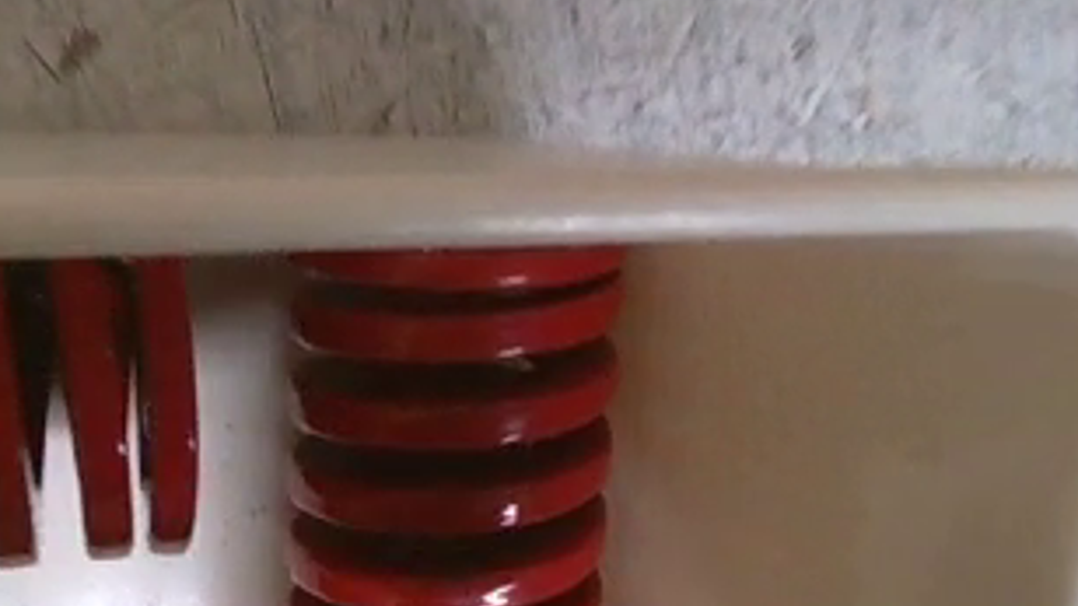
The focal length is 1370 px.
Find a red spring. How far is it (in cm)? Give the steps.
Pixel: (456, 373)
Edges: (291, 531), (603, 537)
Span in the image = sqrt((603 - 291)^2 + (537 - 531)^2) = 312 px
Real span: about 2.6 cm
Distance = focal length * real span / span in the image = 1370 * 2.6 / 312 = 11.4 cm
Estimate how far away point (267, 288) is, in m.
0.136
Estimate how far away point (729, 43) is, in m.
0.147
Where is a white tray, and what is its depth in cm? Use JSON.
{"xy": [883, 373], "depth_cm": 9.3}
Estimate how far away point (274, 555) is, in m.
0.143
